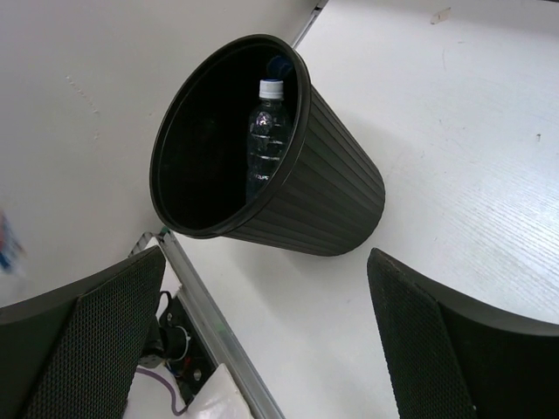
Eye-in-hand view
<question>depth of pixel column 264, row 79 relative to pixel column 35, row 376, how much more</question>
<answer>About 370 mm.</answer>
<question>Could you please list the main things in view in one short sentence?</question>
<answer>There is a black bin with a white-capped bottle inside it, a white surface, two dark gripper fingers and some cables.</answer>
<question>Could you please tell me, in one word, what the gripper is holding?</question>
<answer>Nothing</answer>
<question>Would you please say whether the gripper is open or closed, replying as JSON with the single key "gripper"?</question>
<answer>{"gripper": "open"}</answer>
